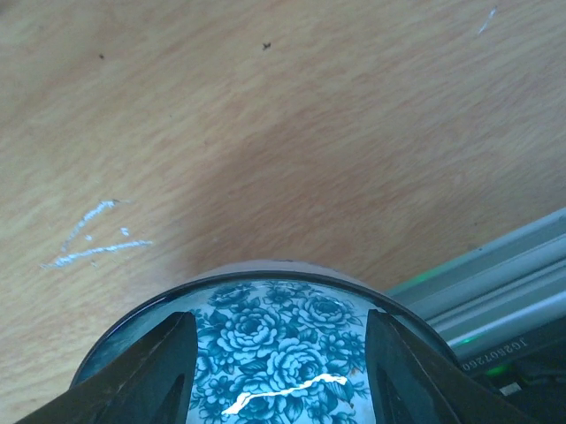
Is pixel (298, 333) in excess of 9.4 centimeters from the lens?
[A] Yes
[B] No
[A] Yes
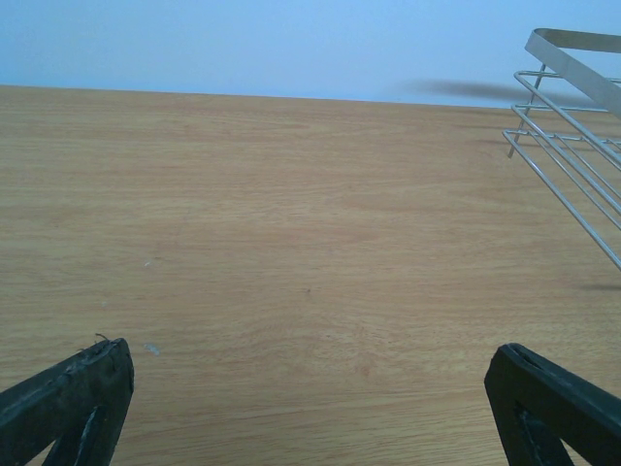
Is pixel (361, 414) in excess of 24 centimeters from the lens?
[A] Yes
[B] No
[B] No
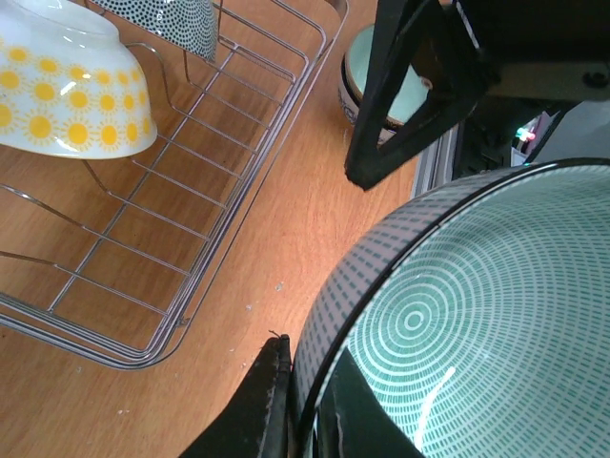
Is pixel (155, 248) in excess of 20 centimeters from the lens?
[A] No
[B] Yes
[B] Yes
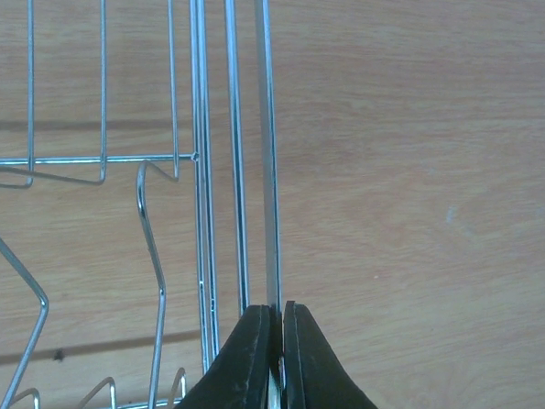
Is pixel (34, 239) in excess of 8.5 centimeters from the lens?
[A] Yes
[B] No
[A] Yes
